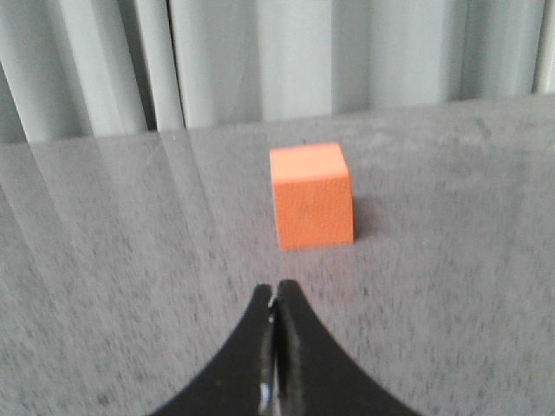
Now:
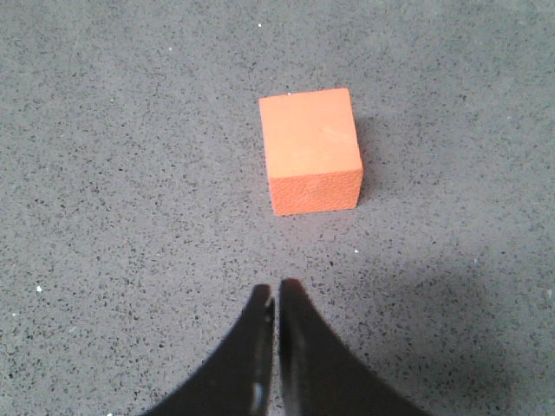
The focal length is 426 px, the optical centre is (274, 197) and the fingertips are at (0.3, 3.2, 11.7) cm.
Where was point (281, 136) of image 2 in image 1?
[285, 165]
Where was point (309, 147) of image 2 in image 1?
[307, 168]
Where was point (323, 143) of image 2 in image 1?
[318, 167]
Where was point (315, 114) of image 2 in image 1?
[312, 156]
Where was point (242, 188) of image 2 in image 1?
[252, 235]
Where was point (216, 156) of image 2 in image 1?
[232, 218]
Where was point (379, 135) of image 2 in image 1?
[373, 205]
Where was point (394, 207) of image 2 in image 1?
[388, 241]
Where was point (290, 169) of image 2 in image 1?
[290, 178]
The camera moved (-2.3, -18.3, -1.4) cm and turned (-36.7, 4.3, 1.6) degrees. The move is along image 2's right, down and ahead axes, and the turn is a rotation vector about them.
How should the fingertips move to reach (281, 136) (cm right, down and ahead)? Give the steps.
Same point in image 1: (285, 165)
Lens distortion: small
Corrected for the turn = (285, 165) rotated by (36.7, -4.3, -1.6) degrees = (244, -174)
Disparity in y = -174 - 136 = -310 px
Pixels from centre = -174 - 197 = -371 px
Depth = (focal length · move down - pixels from centre · move ahead) / disparity = (426 · (-18.3) - (-371) · (-1.4)) / (-310) = (-7795.8 - 519.4) / (-310) = -8315.2 / (-310) = 26.8 cm
Right of the camera = (x - centre x) · depth / focal length = (281 - 274) · 26.8 / 426 = 0.4 cm
Down from the camera = (y - centre y) · depth / focal length = (136 - 197) · 26.8 / 426 = -3.8 cm
Offset = (right, down, depth) - fingertips = (0.4, -3.8, 26.8) - (0.3, 3.2, 11.7) = (0.1, -7.0, 15.1) cm
Would the fingertips close on that exact spot? no
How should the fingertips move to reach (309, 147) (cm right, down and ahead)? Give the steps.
Same point in image 1: (307, 168)
Lens distortion: small
Corrected for the turn = (307, 168) rotated by (36.7, -4.3, -1.6) degrees = (273, -168)
Disparity in y = -168 - 147 = -315 px
Pixels from centre = -168 - 197 = -365 px
Depth = (focal length · move down - pixels from centre · move ahead) / disparity = (426 · (-18.3) - (-365) · (-1.4)) / (-315) = (-7795.8 - 511) / (-315) = -8306.8 / (-315) = 26.4 cm
Right of the camera = (x - centre x) · depth / focal length = (309 - 274) · 26.4 / 426 = 2.2 cm
Down from the camera = (y - centre y) · depth / focal length = (147 - 197) · 26.4 / 426 = -3.1 cm
Offset = (right, down, depth) - fingertips = (2.2, -3.1, 26.4) - (0.3, 3.2, 11.7) = (1.9, -6.3, 14.7) cm
Would the fingertips close on that exact spot? no
